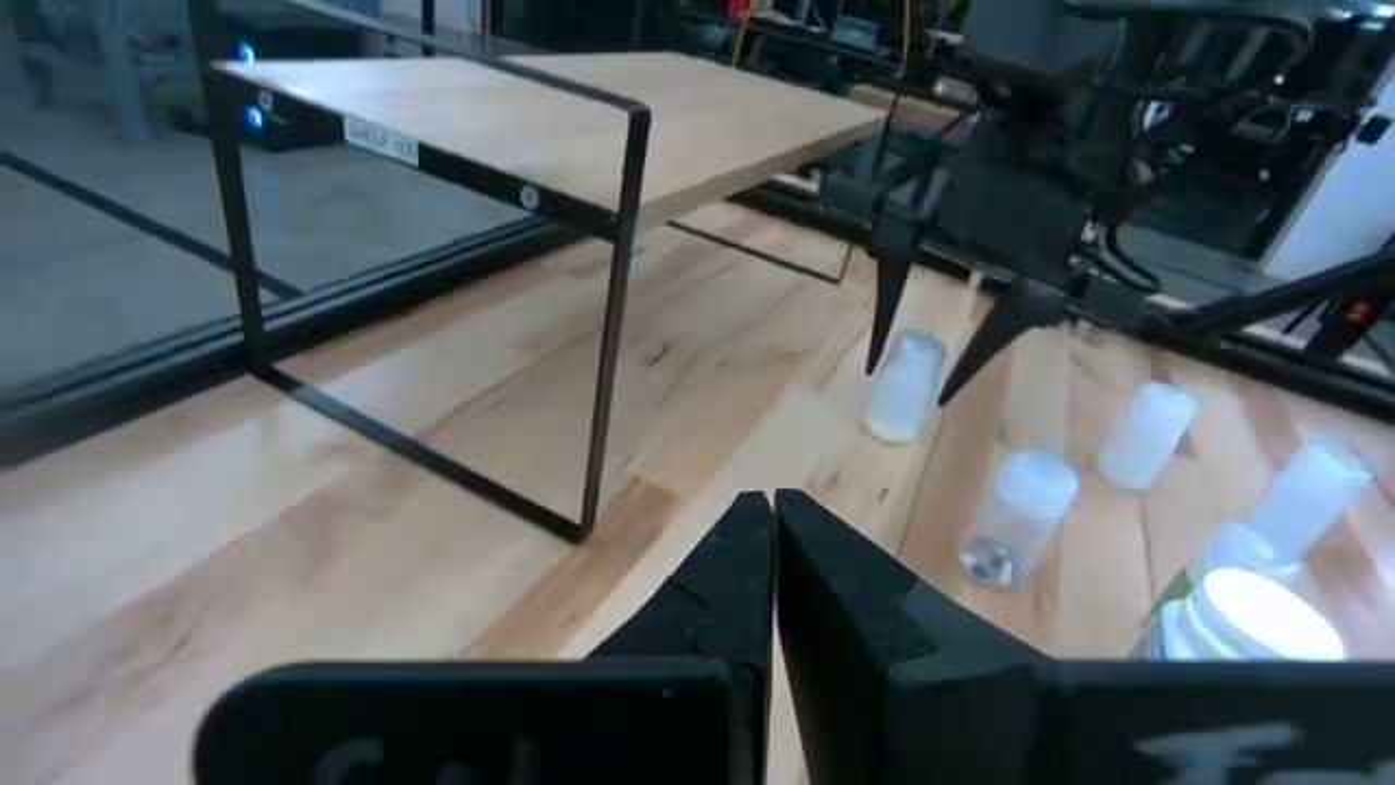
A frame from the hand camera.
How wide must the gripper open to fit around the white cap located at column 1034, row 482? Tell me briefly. The breadth of the white cap located at column 1034, row 482 is about 3.2 centimetres.
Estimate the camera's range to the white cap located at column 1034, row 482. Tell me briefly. The white cap located at column 1034, row 482 sits 31.1 centimetres from the camera.
